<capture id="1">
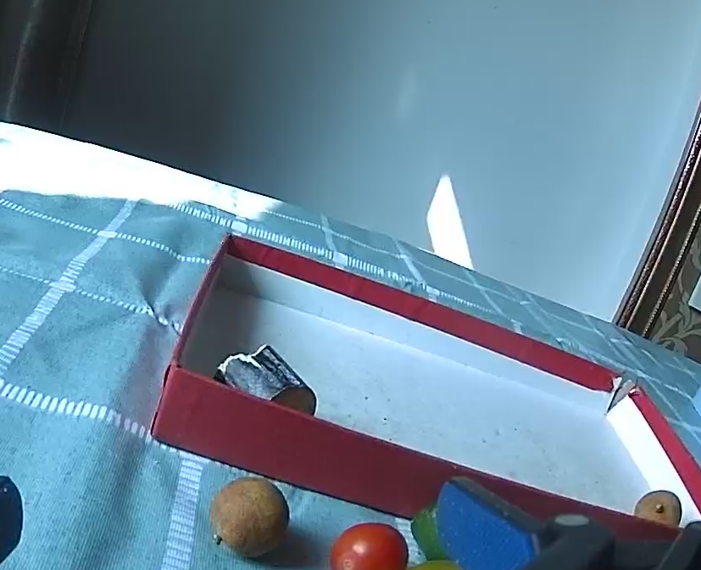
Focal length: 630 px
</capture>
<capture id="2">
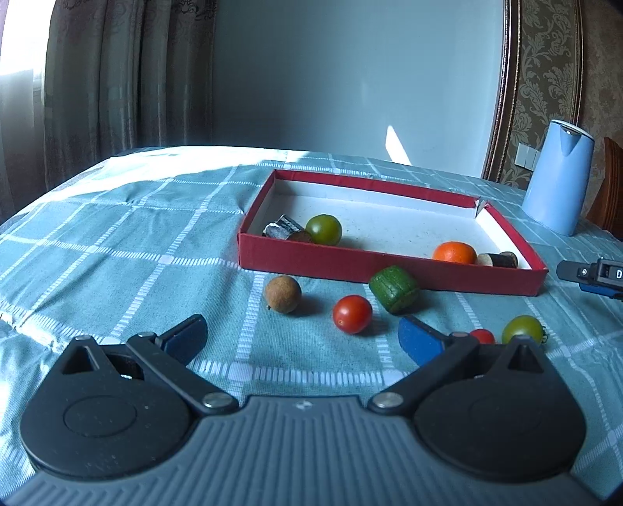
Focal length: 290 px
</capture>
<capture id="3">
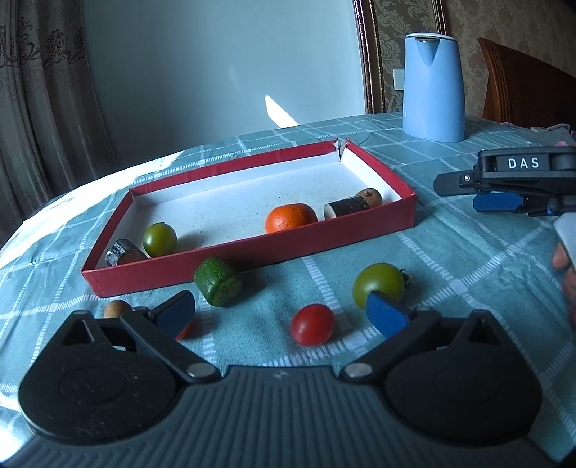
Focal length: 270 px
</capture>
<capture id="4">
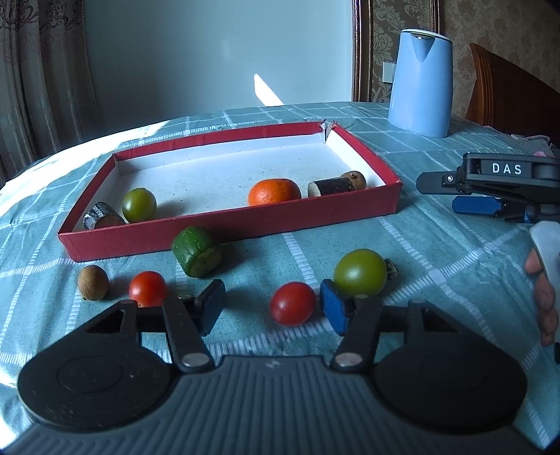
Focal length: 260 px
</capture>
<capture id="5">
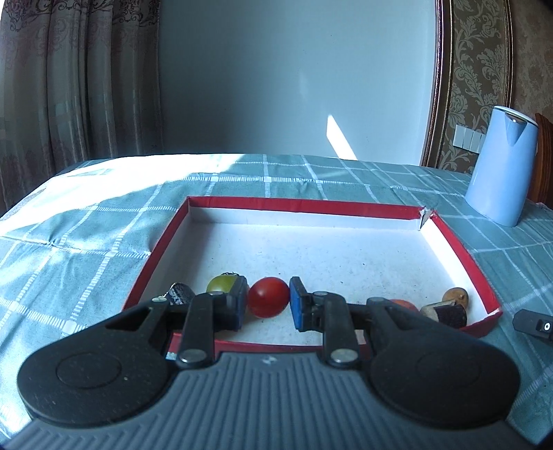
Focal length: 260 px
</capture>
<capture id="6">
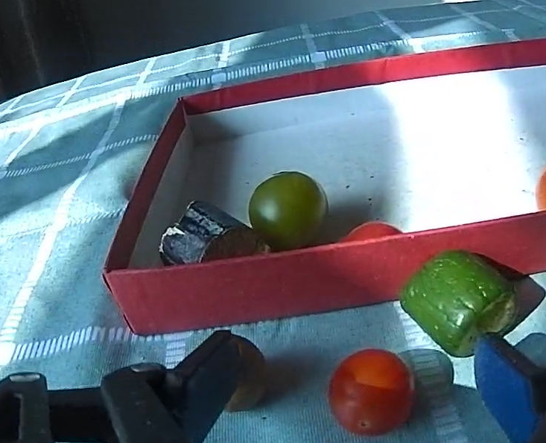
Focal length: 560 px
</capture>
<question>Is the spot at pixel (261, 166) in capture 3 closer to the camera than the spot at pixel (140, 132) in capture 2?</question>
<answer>yep</answer>
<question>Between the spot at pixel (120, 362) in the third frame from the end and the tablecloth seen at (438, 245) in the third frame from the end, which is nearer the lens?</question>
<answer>spot at pixel (120, 362) in the third frame from the end</answer>
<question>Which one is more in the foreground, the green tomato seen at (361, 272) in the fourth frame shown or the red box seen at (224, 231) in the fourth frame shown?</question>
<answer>green tomato</answer>
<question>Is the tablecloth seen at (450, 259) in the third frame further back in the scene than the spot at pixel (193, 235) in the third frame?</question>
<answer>nope</answer>
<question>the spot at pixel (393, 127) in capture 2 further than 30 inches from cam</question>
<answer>yep</answer>
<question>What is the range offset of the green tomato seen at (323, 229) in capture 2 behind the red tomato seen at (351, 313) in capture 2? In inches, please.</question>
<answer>3.1</answer>
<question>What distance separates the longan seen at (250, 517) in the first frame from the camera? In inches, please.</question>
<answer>7.3</answer>
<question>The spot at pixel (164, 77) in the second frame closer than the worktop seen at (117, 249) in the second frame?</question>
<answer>nope</answer>
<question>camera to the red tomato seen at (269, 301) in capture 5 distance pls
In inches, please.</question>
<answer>5.7</answer>
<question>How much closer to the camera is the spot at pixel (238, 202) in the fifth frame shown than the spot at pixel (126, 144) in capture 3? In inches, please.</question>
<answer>31.4</answer>
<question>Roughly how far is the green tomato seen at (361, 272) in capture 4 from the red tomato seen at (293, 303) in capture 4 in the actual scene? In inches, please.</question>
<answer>1.7</answer>
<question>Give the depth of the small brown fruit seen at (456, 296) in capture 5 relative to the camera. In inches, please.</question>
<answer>7.1</answer>
